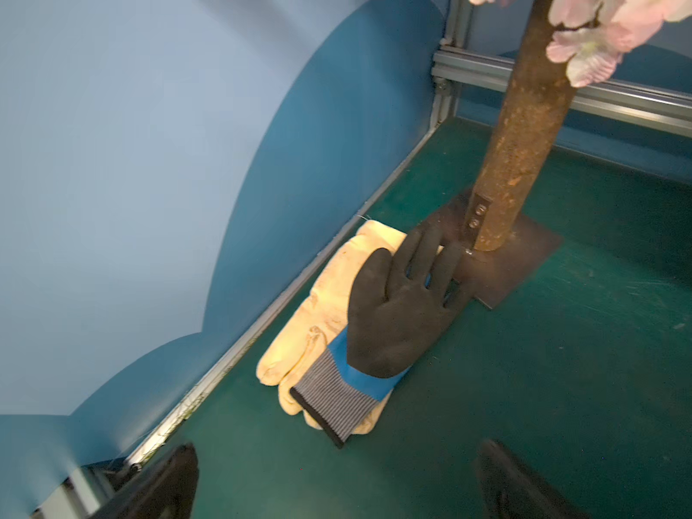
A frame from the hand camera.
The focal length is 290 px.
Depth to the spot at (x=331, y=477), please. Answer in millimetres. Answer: 252mm
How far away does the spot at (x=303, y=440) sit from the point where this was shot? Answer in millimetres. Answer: 270mm
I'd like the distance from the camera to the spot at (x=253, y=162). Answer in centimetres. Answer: 30.5cm
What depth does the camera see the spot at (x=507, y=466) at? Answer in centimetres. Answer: 7.5cm
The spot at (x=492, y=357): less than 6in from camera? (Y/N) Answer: N
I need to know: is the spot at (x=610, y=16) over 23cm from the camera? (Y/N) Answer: N
